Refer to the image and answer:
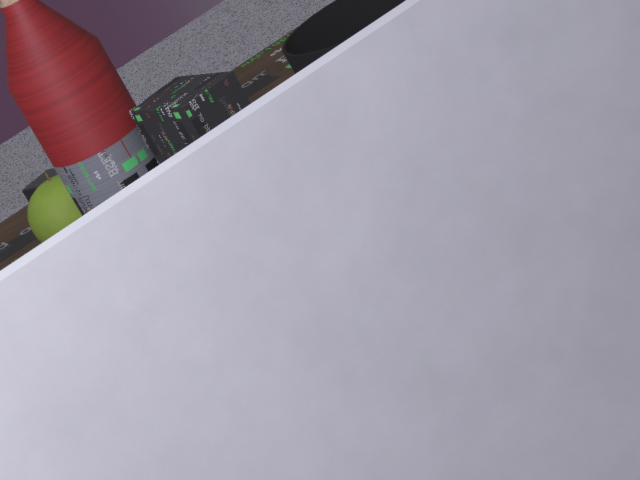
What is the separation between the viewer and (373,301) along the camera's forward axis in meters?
1.50

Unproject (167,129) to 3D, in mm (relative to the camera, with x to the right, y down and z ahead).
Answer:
(-126, -92, 1811)

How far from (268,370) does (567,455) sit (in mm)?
250

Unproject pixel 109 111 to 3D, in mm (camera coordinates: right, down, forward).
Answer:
(-177, -108, 1835)

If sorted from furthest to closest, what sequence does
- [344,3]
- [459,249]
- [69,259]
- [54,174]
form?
[54,174] → [344,3] → [459,249] → [69,259]

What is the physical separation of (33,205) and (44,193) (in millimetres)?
17

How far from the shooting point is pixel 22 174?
6.15 m

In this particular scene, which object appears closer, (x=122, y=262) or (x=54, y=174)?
(x=122, y=262)

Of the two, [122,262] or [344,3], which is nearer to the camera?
[122,262]

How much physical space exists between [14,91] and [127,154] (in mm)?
108

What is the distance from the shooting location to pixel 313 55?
203.1cm

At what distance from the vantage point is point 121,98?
1847mm

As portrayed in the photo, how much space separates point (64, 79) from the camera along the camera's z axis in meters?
1.81

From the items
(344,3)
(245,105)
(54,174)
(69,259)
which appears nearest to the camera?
(69,259)

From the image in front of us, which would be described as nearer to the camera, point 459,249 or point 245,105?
point 459,249

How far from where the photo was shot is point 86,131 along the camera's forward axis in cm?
183.0

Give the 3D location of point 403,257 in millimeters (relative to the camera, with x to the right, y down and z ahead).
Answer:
(57, 12, 1502)

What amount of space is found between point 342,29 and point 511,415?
0.71m

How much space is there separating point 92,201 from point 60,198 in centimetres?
28.7

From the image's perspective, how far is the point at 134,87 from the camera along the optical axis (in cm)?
641.7

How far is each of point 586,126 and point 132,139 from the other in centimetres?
45.6

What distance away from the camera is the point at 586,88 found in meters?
1.55

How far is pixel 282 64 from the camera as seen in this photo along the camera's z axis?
243.2cm
